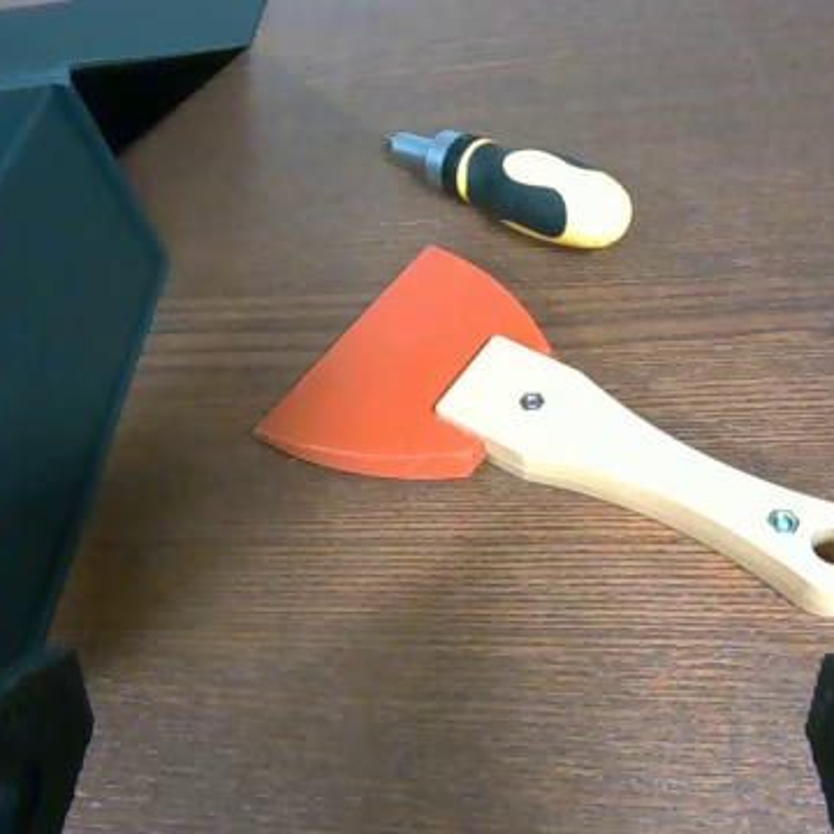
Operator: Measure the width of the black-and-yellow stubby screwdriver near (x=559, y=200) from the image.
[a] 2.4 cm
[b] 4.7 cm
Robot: a
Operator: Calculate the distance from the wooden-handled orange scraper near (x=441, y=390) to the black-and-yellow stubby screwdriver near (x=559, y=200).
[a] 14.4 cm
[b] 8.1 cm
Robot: b
